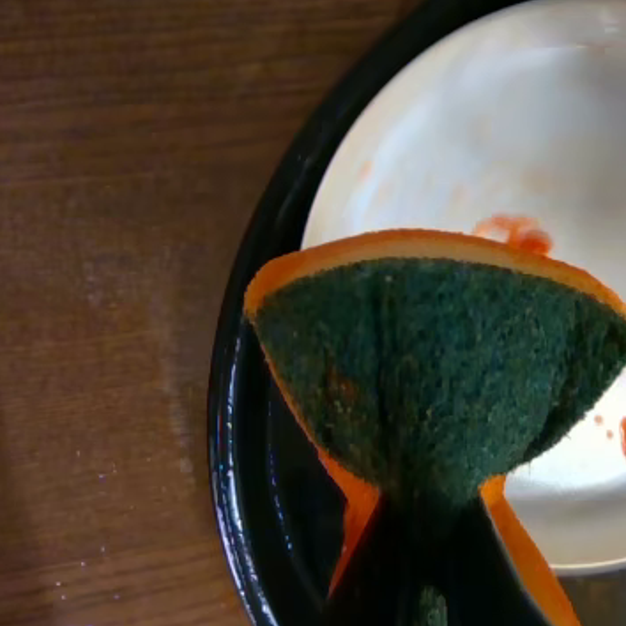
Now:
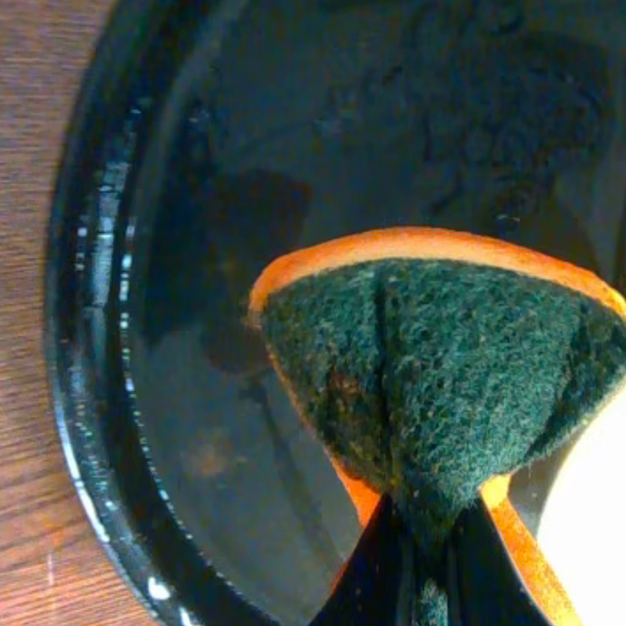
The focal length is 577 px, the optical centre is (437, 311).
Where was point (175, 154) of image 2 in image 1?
hidden
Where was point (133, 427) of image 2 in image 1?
[272, 523]
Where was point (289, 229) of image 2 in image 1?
hidden
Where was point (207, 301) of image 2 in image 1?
hidden
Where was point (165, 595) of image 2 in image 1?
out of view
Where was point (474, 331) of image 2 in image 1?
moved
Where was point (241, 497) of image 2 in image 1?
hidden
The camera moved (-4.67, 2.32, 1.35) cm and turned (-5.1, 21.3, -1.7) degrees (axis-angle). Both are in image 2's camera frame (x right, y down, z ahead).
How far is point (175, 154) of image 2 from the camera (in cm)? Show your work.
Same point in image 1: hidden, so can't triangulate
Depth ~ 15.2 cm
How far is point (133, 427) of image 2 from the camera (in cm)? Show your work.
Same point in image 1: (272, 523)
Lens distortion: small
Corrected for the turn = (272, 523) rotated by (5.1, -21.3, 1.7) degrees = (1, 493)
Disparity in x = 1 - 133 = -132 px
Pixels from centre = 1 - 437 = -436 px
Depth = (focal length * move right - pixels from centre * move ahead) / disparity = (577 * (-4.67) - (-436) * 1.35) / (-132) = (-2694.59 - (-588.6)) / (-132) = -2105.99 / (-132) = 16.0 cm
